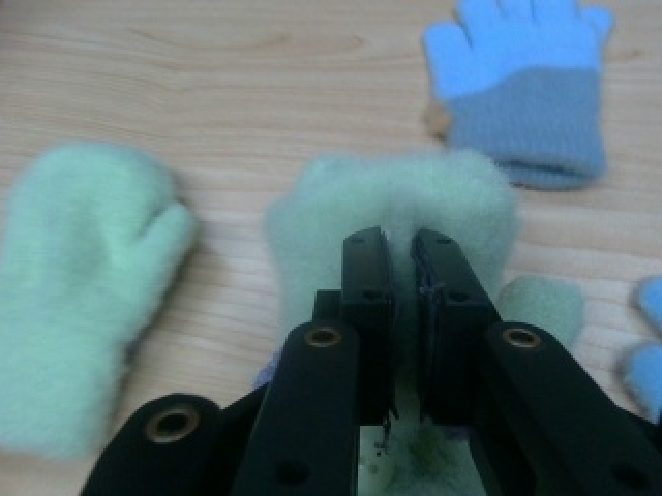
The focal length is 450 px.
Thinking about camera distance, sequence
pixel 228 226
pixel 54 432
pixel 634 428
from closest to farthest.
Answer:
1. pixel 634 428
2. pixel 54 432
3. pixel 228 226

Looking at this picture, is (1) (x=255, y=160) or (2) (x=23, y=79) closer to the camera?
(1) (x=255, y=160)

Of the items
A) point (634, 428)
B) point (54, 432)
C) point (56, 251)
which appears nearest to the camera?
point (634, 428)

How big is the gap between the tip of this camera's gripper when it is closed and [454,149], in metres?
0.086

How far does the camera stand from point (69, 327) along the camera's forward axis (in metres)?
0.149

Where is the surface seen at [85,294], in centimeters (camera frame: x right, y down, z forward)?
(-8.2, 1.6, 15.5)

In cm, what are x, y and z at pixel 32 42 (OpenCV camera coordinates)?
(-17.7, -12.2, 27.3)

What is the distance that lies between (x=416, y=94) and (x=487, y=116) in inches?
1.73

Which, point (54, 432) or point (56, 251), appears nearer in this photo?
point (54, 432)

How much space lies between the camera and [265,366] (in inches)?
6.10

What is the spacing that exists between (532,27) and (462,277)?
0.609 feet

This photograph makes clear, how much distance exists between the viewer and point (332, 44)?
0.780 ft

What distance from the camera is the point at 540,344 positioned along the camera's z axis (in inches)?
2.61

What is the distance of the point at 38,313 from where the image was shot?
0.155 m

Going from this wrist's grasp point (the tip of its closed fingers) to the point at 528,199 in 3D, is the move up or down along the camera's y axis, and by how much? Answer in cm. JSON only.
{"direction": "up", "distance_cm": 2.6}

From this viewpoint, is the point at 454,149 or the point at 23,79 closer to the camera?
the point at 454,149

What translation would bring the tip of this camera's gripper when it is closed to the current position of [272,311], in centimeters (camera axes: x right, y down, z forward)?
(-3.5, 1.7, 5.4)

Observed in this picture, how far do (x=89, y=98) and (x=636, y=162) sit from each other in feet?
0.859

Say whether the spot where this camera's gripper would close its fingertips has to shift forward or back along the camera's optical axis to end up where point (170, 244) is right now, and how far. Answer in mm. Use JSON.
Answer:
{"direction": "forward", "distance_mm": 49}

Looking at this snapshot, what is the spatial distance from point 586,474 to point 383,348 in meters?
0.035

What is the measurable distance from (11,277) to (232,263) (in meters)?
0.078

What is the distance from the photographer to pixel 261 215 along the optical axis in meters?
0.188

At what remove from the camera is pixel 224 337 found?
163 millimetres

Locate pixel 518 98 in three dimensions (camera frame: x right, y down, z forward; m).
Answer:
(0.078, -0.062, 0.182)

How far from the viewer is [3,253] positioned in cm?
17.2

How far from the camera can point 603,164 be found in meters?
0.160

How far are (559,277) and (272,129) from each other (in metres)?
0.139
